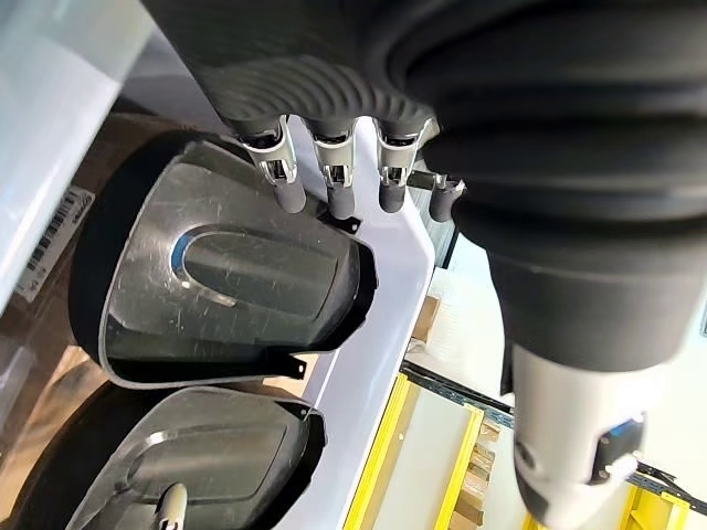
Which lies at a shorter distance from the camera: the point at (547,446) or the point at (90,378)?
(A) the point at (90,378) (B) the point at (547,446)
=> B
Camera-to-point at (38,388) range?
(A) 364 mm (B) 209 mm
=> B
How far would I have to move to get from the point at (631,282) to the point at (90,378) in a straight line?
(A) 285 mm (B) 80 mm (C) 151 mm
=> A
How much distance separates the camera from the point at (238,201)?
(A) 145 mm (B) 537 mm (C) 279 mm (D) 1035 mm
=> C
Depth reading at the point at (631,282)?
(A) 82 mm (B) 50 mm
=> B
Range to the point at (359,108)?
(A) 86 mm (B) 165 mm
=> A
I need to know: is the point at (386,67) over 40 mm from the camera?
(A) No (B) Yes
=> B
